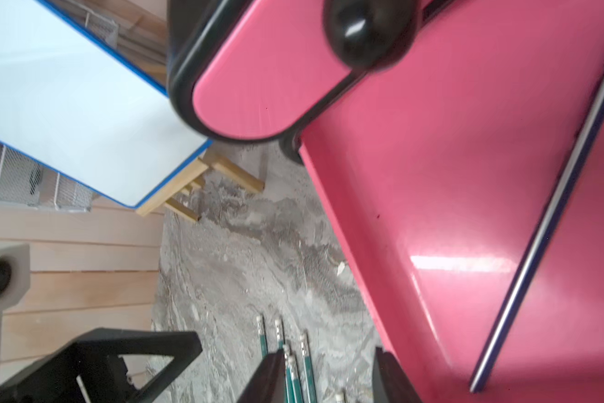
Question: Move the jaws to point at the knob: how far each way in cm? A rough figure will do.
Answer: right: 1, up: 9

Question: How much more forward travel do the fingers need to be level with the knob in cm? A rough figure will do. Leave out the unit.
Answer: 4

